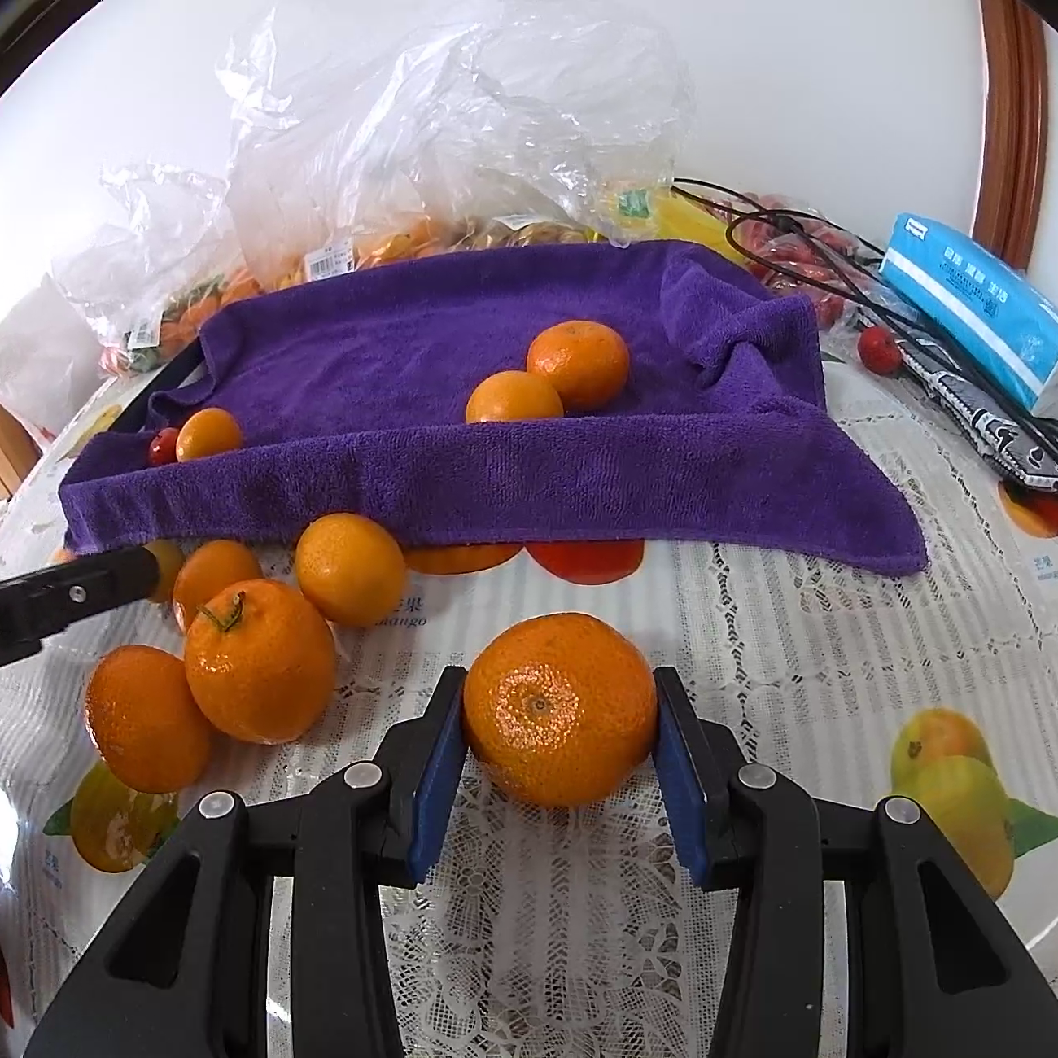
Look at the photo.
- From the camera, how far is the tablecloth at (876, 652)? Roughly is fine. Write numbers in words.
- five inches
- From the camera, how far is the purple towel? Roughly is fine. Write numbers in words.
- six inches
- From the camera, how far is the large orange mandarin? Roughly is fine. Write numbers in words.
- four inches
- From the camera, how far is the small red fruit? Roughly is fine. Write numbers in words.
- seven inches
- Before the grasp: does the large orange mandarin fit within a 3.5 inches grip aperture? Yes or no?
- yes
